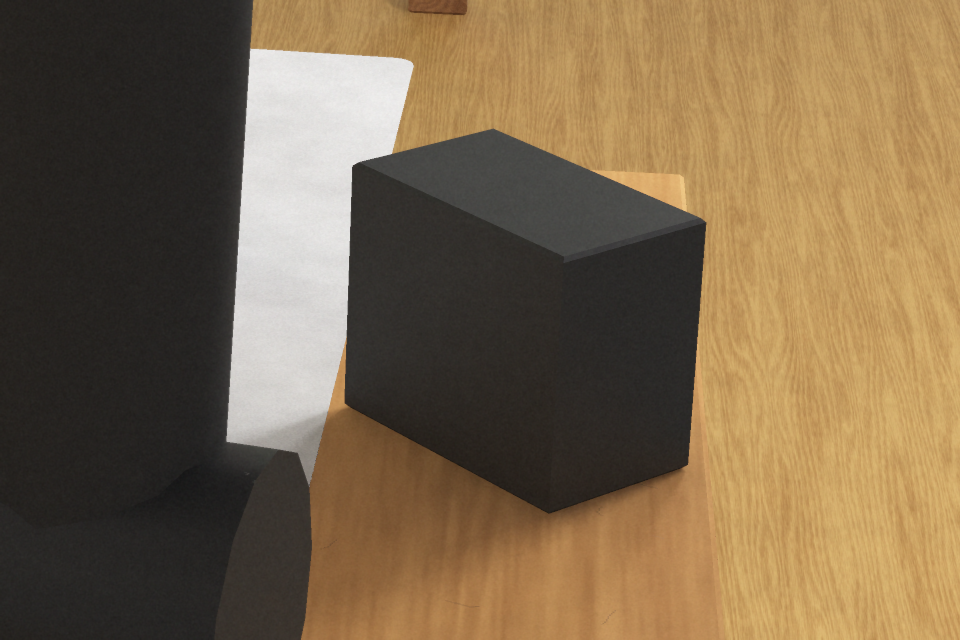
Who's farther from the camera here, the block at (523,316) or pixel (708,279)?
Pixel (708,279).
Please report the distance between the lens and pixel (676,545). Round it.
1.13 meters.
Please tell me the depth of pixel (234,433) as seen from the camera. Round it.
1.19 meters.
depth from camera for pixel (371,278)
Round it.
1.19 meters.
If you measured straight from the block at (523,316) to pixel (710,453) with a ruler, what would you get? Round it.
2.34 meters.
